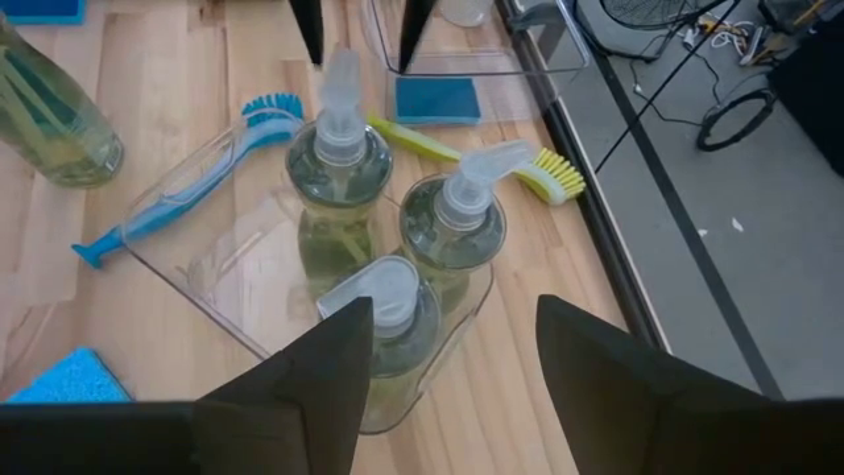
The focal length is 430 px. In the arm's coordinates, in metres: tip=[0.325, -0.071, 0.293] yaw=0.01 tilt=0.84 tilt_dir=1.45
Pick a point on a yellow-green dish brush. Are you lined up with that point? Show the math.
Yellow-green dish brush: pixel (549, 176)
Spot straight below the gripper: (406, 380)
Offset right in the image ~ 0.181 m
Offset up in the image ~ 0.256 m
Image right, in the arm's axes = (cos(yaw), sin(yaw)) = (cos(0.01), sin(0.01)) = (1.000, 0.010)
Image up, in the arm's axes = (-sin(yaw), cos(yaw)) = (-0.010, 1.000)
Move = offset right * image right + offset up * image up = 0.181 * (1.000, 0.010) + 0.256 * (-0.010, 1.000) = (0.178, 0.258) m
New position = tip + move = (0.325, -0.071) + (0.178, 0.258) = (0.503, 0.187) m
Length of the move = sqrt(0.178**2 + 0.258**2) = 0.313 m
Lined up (within 0.02 m)? 0.313 >= 0.02, so no
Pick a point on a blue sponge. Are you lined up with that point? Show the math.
Blue sponge: pixel (77, 381)
Spot straight below the gripper: (406, 380)
Offset right in the image ~ -0.243 m
Offset up in the image ~ 0.017 m
Image right, in the arm's axes = (cos(yaw), sin(yaw)) = (cos(0.01), sin(0.01)) = (1.000, 0.010)
Image up, in the arm's axes = (-sin(yaw), cos(yaw)) = (-0.010, 1.000)
Move = offset right * image right + offset up * image up = -0.243 * (1.000, 0.010) + 0.017 * (-0.010, 1.000) = (-0.243, 0.015) m
New position = tip + move = (0.325, -0.071) + (-0.243, 0.015) = (0.082, -0.056) m
Length of the move = sqrt((-0.243)**2 + 0.015**2) = 0.243 m
Lined up (within 0.02 m)? 0.243 >= 0.02, so no
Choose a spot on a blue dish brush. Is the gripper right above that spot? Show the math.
Blue dish brush: pixel (273, 112)
Spot straight below the gripper: (406, 380)
Offset right in the image ~ -0.131 m
Offset up in the image ~ 0.297 m
Image right, in the arm's axes = (cos(yaw), sin(yaw)) = (cos(0.01), sin(0.01)) = (1.000, 0.010)
Image up, in the arm's axes = (-sin(yaw), cos(yaw)) = (-0.010, 1.000)
Move = offset right * image right + offset up * image up = -0.131 * (1.000, 0.010) + 0.297 * (-0.010, 1.000) = (-0.134, 0.296) m
New position = tip + move = (0.325, -0.071) + (-0.134, 0.296) = (0.191, 0.225) m
Length of the move = sqrt((-0.134)**2 + 0.296**2) = 0.325 m
Lined up (within 0.02 m)? 0.325 >= 0.02, so no
